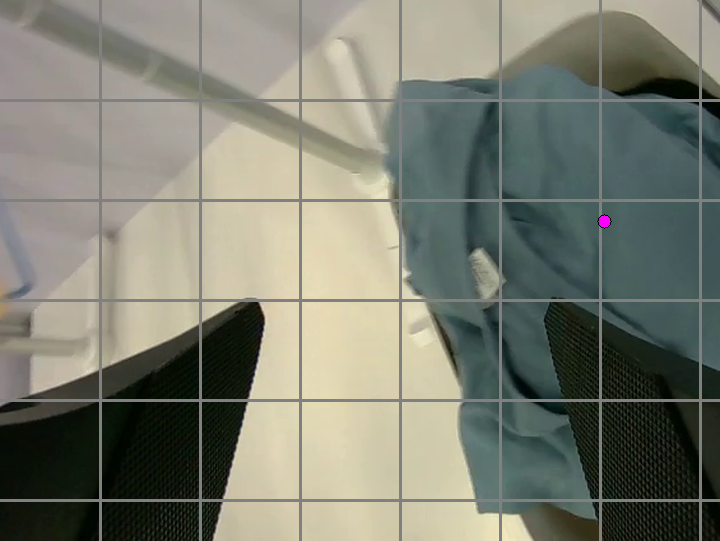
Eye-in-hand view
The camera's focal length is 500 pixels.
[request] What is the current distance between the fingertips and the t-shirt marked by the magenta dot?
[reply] 14 centimetres
